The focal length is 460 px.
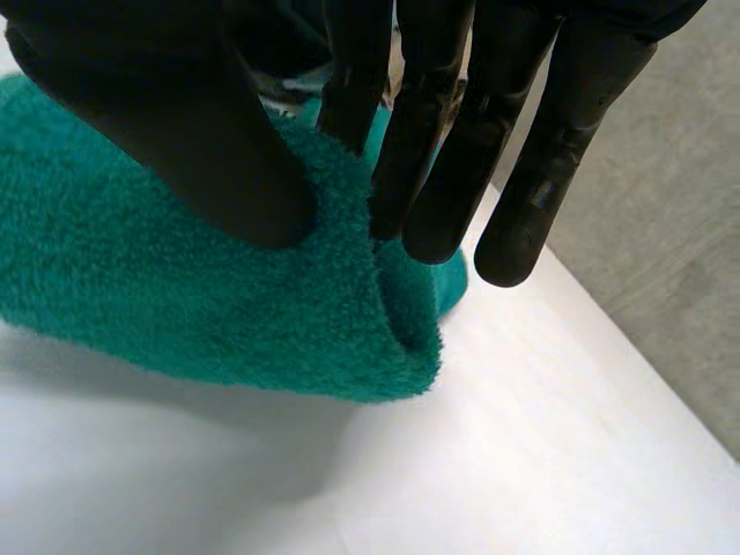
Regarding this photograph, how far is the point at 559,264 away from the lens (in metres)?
0.656

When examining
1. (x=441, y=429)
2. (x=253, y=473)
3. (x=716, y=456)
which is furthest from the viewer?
(x=716, y=456)

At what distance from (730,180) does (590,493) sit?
1.473 feet

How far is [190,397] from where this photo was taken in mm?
187

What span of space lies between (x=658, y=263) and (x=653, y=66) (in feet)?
0.858

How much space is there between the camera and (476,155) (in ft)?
0.402

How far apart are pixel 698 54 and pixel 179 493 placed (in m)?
0.719

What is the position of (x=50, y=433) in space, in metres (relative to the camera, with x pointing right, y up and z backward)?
(-0.106, -0.054, -0.152)

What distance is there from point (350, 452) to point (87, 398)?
0.367ft

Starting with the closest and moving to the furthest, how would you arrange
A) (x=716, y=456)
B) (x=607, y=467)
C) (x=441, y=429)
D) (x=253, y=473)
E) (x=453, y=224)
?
(x=453, y=224)
(x=253, y=473)
(x=441, y=429)
(x=607, y=467)
(x=716, y=456)

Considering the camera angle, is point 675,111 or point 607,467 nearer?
point 607,467

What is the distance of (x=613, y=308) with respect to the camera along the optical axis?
2.028ft

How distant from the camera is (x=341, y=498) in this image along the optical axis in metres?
0.193

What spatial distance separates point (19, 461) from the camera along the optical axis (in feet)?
0.468

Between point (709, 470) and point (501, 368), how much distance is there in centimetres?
28.7

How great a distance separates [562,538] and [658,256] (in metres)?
0.459

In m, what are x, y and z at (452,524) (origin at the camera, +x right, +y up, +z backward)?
(0.041, -0.119, -0.215)

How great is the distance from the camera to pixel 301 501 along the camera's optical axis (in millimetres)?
182

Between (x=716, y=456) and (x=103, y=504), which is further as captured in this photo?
(x=716, y=456)

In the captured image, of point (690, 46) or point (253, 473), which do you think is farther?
point (690, 46)

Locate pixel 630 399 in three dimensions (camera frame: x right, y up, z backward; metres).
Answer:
(0.264, -0.125, -0.450)

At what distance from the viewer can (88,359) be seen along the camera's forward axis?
6.85 inches

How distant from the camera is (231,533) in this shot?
0.160 meters
